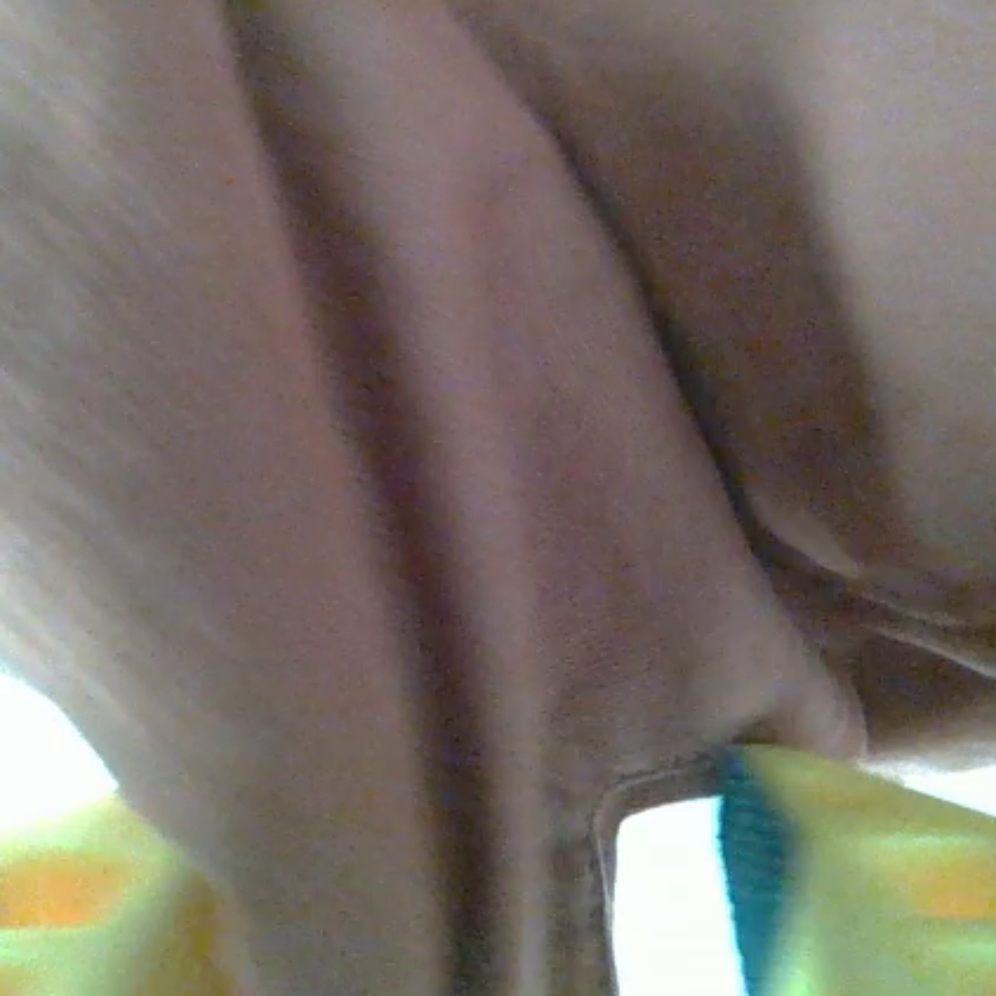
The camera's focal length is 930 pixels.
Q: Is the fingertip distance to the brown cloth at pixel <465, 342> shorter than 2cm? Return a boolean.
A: false
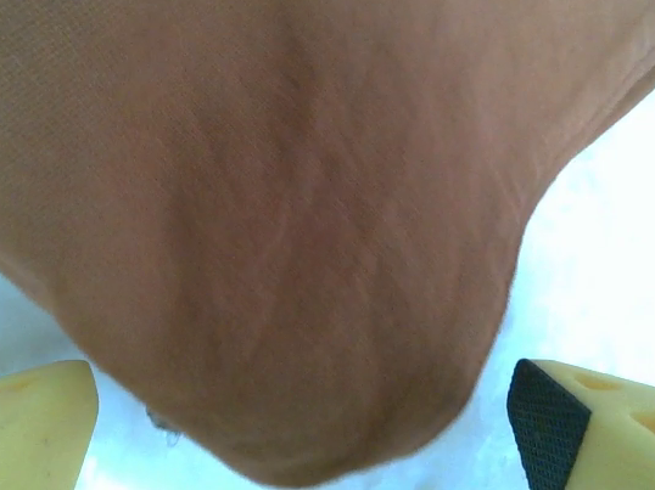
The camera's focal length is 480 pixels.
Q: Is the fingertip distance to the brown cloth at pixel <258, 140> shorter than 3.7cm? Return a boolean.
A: false
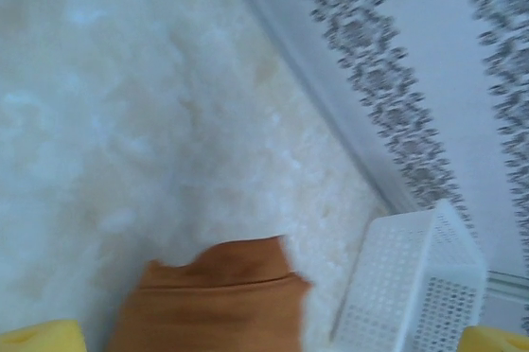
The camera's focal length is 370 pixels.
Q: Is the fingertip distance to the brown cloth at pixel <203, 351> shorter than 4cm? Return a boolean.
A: false
